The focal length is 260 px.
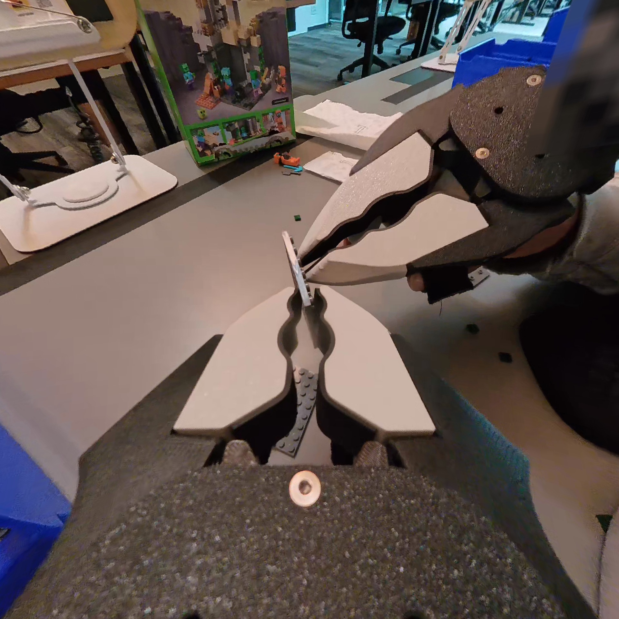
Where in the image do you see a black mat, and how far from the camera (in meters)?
(569, 368), 0.206 meters

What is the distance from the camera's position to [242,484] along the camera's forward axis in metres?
0.049

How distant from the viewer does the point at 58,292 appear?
285 millimetres

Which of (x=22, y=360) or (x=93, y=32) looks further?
(x=93, y=32)

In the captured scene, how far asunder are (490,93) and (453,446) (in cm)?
16.2

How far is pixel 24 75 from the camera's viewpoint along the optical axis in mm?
975

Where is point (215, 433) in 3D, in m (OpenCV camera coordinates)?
(-0.023, 0.030, 0.062)

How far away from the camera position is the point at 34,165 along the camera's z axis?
5.376 ft

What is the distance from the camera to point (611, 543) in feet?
0.513

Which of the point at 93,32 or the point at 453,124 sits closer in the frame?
the point at 453,124

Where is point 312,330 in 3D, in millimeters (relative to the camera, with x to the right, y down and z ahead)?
(2, 12, 150)

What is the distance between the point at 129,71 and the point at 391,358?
6.917 ft

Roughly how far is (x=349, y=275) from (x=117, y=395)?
218 millimetres

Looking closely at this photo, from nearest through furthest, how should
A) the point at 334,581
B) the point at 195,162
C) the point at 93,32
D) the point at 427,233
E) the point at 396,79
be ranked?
the point at 334,581, the point at 427,233, the point at 93,32, the point at 195,162, the point at 396,79

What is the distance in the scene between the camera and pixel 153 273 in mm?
300

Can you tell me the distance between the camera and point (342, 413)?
0.067m

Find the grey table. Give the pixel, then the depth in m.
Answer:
[133,301], 0.277 m

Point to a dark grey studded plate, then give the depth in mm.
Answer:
(295, 264), 133 mm

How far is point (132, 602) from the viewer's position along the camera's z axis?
0.120ft

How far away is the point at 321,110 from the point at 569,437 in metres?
0.670
